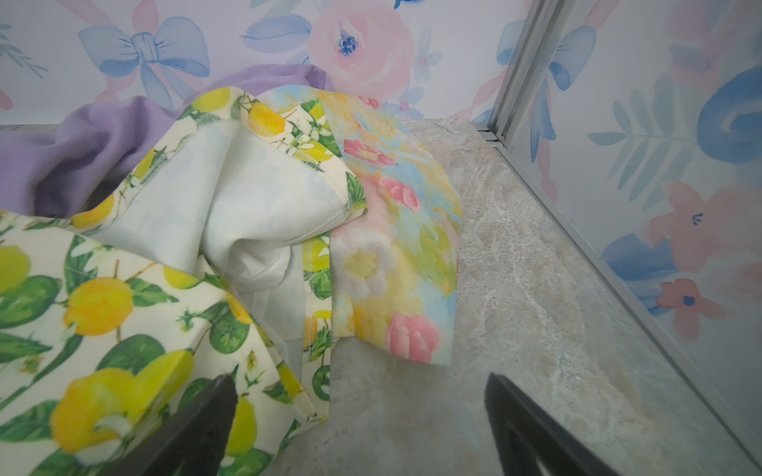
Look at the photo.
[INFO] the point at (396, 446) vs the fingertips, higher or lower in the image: lower
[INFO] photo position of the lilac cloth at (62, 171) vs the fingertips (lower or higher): higher
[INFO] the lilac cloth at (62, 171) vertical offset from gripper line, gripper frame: up by 0.046m
